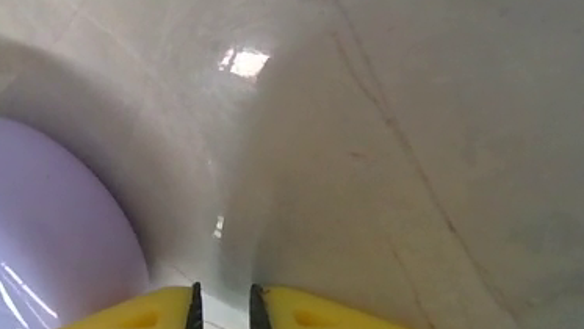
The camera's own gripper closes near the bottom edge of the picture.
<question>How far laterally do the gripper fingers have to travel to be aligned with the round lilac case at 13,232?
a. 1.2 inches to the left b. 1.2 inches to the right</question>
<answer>a</answer>
